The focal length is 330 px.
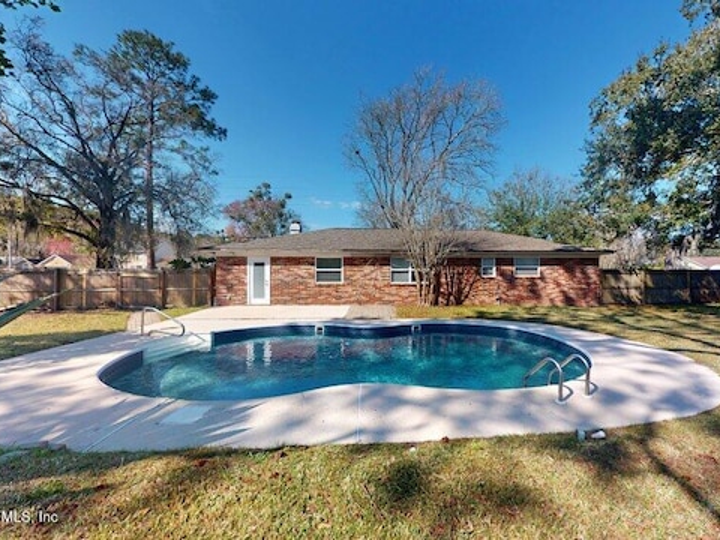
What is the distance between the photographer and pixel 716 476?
2.29 meters

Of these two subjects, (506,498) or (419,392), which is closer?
(506,498)

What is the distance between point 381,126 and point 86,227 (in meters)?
16.3

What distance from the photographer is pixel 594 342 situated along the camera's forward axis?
21.7ft

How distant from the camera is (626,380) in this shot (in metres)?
4.32

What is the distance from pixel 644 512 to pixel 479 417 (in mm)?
1557

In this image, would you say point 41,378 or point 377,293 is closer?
point 41,378

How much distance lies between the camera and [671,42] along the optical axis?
9.63 meters

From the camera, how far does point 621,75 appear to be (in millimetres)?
10856

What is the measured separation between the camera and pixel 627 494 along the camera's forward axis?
220 cm

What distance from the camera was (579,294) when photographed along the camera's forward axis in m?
13.2

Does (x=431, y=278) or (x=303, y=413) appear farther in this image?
(x=431, y=278)

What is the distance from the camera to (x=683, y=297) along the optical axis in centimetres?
1310

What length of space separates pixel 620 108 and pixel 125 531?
15.6 m

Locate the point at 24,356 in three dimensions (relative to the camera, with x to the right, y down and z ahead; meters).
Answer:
(-5.85, 1.53, 6.75)

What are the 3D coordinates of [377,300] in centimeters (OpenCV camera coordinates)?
(87, 129, 1412)

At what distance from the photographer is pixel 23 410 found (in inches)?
166

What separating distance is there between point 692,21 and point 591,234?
12.6 m

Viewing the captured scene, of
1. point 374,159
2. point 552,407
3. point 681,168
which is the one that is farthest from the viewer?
point 374,159

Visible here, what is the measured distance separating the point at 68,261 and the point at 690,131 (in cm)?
5014

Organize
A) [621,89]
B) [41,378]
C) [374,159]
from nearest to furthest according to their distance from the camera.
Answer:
1. [41,378]
2. [621,89]
3. [374,159]

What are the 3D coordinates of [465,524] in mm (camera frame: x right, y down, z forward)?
(696, 1634, 2074)

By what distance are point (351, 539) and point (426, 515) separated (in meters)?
0.51
